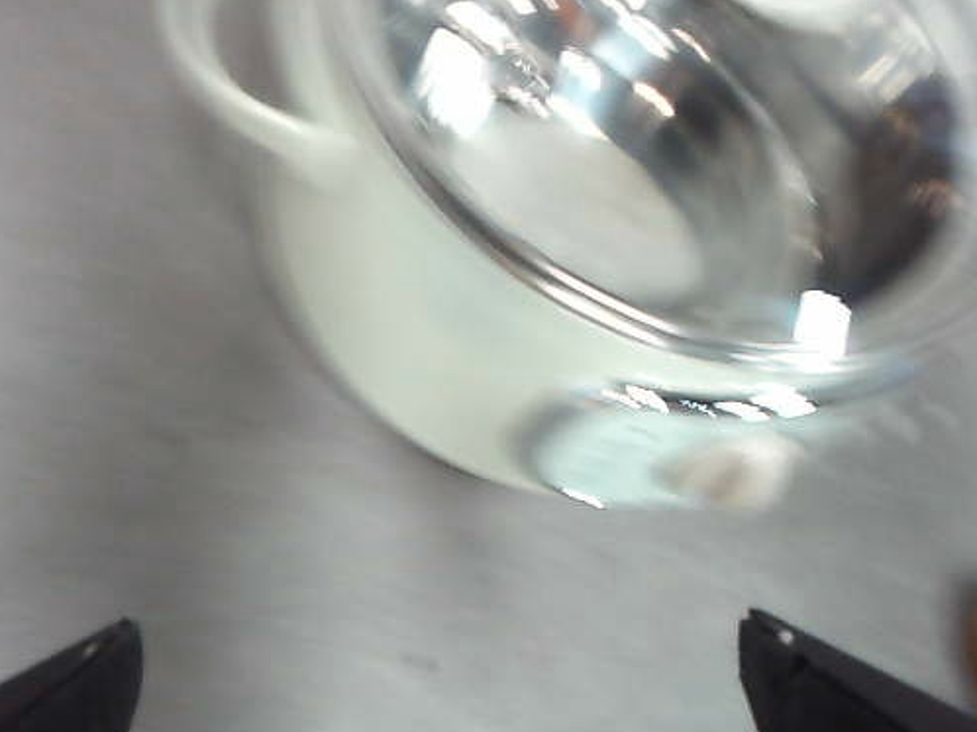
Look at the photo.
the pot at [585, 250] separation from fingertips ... 11.3 inches
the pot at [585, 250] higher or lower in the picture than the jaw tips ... higher
